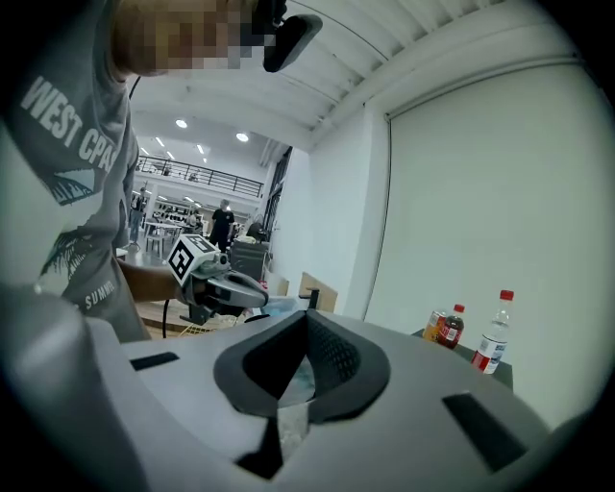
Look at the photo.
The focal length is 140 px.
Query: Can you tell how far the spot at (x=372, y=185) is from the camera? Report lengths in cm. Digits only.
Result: 97.4
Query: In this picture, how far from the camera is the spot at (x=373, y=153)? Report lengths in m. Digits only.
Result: 0.975
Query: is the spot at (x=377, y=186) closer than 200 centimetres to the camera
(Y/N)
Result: Y
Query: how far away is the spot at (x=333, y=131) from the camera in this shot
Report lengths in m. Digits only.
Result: 1.506
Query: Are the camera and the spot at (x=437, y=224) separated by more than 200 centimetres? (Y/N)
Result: N
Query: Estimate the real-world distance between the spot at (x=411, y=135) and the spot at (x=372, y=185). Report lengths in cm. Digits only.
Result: 57.4
